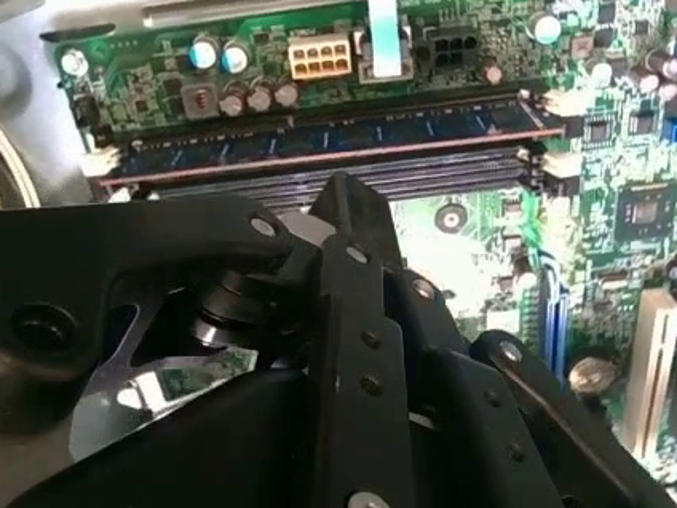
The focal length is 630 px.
- the ram located at column 313, row 138 observed depth: 18.9 centimeters
- camera range to the spot at column 272, row 312: 11.2 centimeters
- sensor-to-white end latches located at column 558, row 101 distance: 19.0 centimeters
- farther from lens, the spot at column 205, row 424 or the spot at column 112, row 157: the spot at column 112, row 157
- deeper object, the spot at column 564, row 361 vs the spot at column 278, row 357: the spot at column 564, row 361
- depth of the spot at column 136, row 448: 6.8 centimeters
- distance camera to the spot at column 336, row 39: 18.6 centimeters
